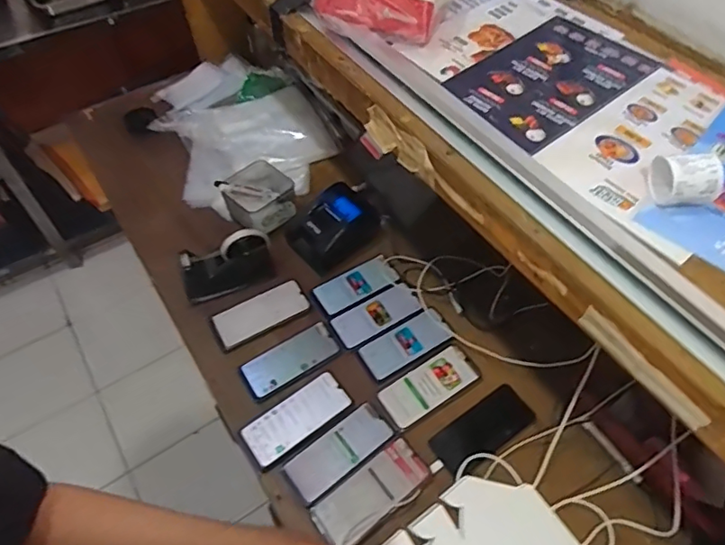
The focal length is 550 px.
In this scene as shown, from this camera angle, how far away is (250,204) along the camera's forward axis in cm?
105.8

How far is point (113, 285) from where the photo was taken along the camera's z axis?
6.346 ft

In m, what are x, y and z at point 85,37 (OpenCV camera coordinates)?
(-0.748, -0.639, 1.521)

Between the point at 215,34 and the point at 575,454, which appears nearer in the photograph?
the point at 575,454

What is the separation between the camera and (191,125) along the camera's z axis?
1.222m

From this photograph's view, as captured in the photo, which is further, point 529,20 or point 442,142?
point 529,20

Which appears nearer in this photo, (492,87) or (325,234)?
(492,87)

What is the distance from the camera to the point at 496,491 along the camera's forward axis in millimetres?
779

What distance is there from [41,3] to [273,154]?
2.735 ft

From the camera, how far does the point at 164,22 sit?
1570mm

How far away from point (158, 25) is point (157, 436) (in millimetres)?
1178

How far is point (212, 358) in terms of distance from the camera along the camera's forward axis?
0.931 metres

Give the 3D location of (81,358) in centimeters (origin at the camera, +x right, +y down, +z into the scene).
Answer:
(-87.0, 26.6, 180.0)

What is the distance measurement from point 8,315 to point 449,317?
1.575 metres

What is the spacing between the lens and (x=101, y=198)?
1.964 m

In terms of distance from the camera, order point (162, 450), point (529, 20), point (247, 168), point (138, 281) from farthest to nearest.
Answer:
point (138, 281), point (162, 450), point (247, 168), point (529, 20)

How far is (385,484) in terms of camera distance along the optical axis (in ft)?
2.594

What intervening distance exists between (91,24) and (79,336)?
940 mm

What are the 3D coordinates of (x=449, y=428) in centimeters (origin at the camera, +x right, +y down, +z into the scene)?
(13.5, 23.8, 84.1)

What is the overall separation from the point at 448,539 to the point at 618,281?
17.13 inches

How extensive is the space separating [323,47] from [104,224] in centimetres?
144.6

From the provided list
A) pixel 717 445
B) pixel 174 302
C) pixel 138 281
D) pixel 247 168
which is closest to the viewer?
pixel 717 445

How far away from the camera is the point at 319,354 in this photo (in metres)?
0.928
